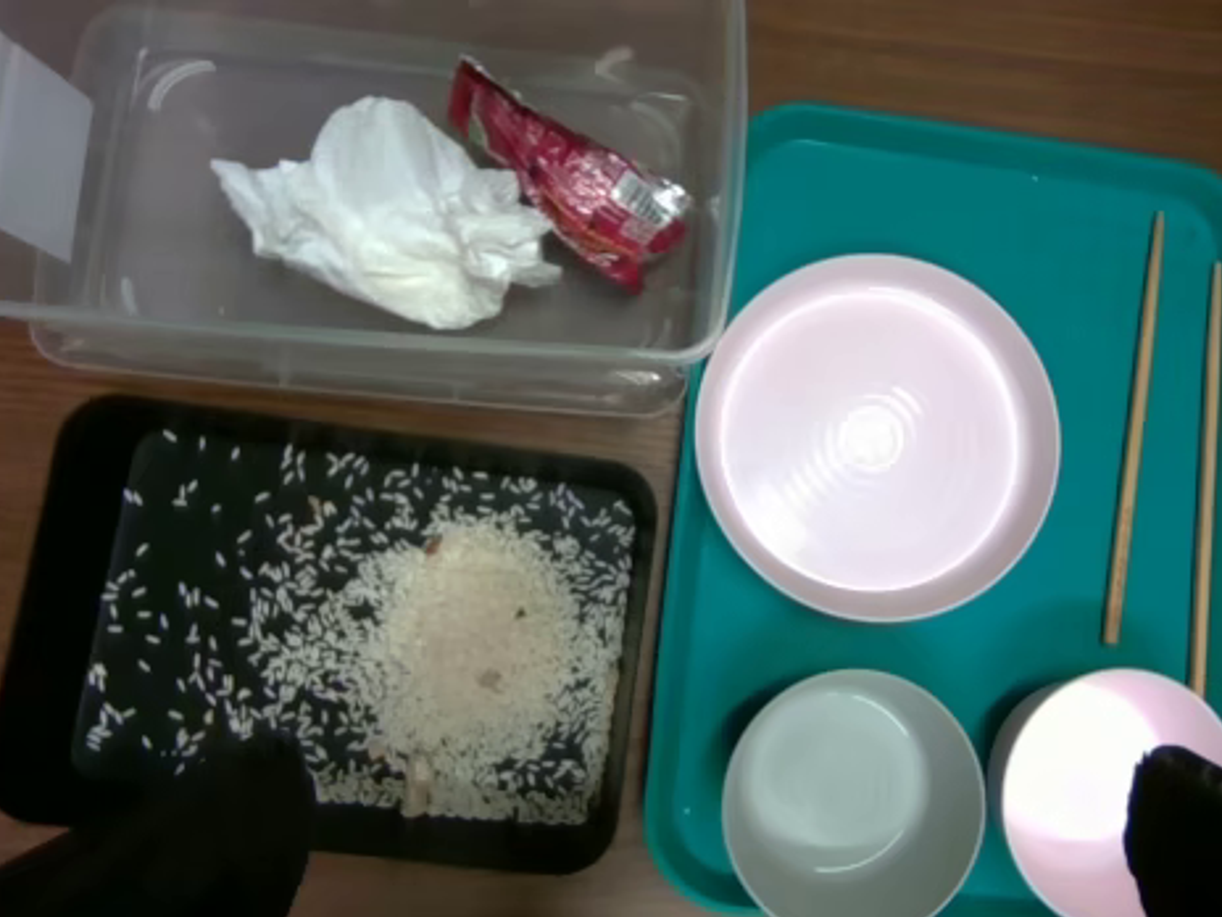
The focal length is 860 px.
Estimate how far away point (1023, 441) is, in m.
0.445
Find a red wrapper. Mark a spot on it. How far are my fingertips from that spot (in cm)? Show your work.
Where the fingertips would meet: at (716, 780), depth ≈ 9.5 cm
Red wrapper: at (612, 209), depth ≈ 42.2 cm
Forward = object depth − fingertip depth = 42.2 − 9.5 = 32.7 cm
Right of the fingertips ≈ -5.5 cm
Down from the fingertips ≈ -16.6 cm
Total distance = √(forward² + right² + down²) = √(32.7² + (-5.5)² + (-16.6)²) = 37.1 cm
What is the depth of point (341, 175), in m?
0.401
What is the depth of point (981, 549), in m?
0.437
